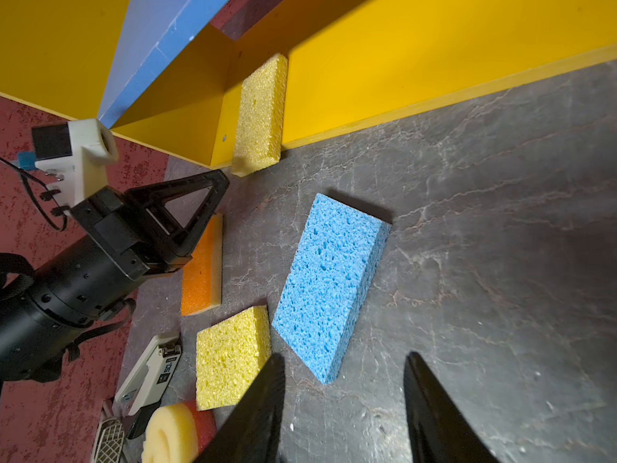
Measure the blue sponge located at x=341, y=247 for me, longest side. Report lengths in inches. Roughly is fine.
5

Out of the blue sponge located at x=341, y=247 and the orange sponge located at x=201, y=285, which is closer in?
blue sponge

